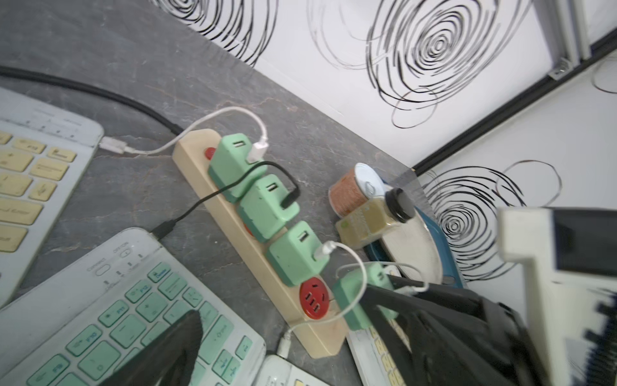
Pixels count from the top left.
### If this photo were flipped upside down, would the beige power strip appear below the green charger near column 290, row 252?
no

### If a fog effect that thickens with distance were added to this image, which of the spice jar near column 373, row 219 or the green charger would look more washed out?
the spice jar

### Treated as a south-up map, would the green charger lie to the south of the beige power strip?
yes

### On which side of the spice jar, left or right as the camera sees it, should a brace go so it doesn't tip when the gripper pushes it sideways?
right

